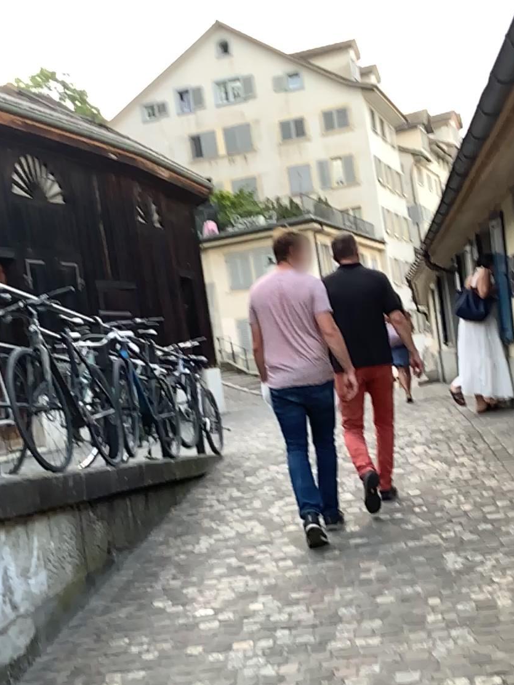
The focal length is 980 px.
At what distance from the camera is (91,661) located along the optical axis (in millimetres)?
4264

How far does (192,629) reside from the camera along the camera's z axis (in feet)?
14.8

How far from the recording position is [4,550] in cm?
429

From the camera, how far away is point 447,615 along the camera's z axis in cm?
420

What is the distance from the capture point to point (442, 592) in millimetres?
4517
